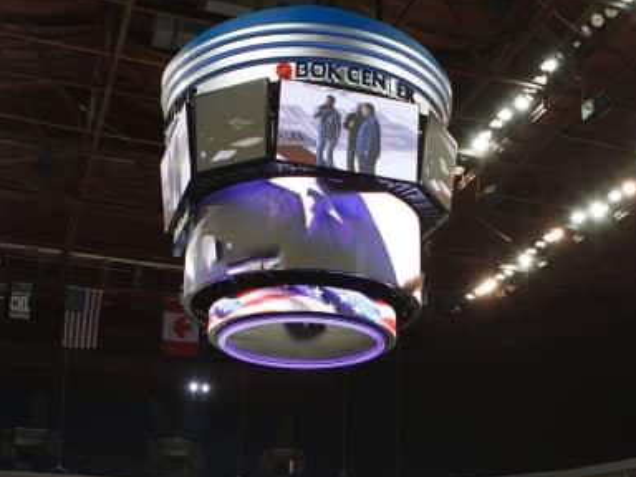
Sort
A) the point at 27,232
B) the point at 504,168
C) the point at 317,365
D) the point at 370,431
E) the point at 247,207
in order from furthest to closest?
the point at 370,431
the point at 27,232
the point at 504,168
the point at 317,365
the point at 247,207

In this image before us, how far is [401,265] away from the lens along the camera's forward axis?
31.4 feet

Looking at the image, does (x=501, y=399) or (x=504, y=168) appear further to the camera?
(x=501, y=399)

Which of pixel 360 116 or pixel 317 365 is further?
pixel 317 365

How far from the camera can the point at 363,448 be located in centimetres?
3616

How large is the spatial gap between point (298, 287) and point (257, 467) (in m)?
28.9

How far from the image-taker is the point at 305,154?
9.30 m

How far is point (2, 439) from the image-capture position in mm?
35675

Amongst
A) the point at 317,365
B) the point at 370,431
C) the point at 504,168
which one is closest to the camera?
the point at 317,365

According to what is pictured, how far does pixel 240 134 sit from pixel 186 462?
28.8m

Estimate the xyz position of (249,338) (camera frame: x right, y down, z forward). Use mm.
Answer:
(-726, 1068, 10739)

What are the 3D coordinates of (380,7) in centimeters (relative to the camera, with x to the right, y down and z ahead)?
(82, -298, 1330)

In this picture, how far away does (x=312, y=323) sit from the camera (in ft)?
33.2

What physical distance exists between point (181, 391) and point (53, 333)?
505 cm

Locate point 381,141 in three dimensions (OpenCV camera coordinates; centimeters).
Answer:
(60, -91, 956)

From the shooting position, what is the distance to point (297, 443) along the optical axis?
3721 centimetres

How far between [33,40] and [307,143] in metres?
9.69

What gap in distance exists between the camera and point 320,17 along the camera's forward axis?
9.89 m

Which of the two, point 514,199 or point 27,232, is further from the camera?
point 27,232

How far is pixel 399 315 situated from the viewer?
10119 millimetres

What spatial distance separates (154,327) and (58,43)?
21.2 m

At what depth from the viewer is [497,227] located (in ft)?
87.7

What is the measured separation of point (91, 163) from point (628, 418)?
1824 centimetres
